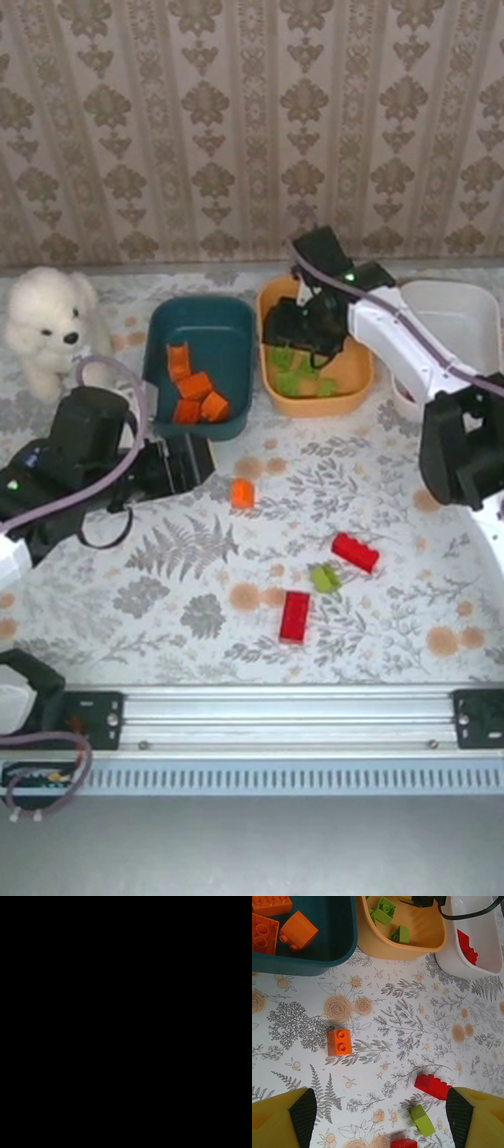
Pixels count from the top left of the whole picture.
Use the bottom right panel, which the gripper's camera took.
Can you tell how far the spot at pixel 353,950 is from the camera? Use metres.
~0.243 m

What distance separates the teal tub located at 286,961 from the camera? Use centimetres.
~19.7 cm

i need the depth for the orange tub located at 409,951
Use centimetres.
~31.0 cm

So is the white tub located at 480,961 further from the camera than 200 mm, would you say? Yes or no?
Yes

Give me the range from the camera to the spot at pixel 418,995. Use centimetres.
~37.8 cm

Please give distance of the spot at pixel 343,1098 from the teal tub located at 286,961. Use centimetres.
~18.0 cm

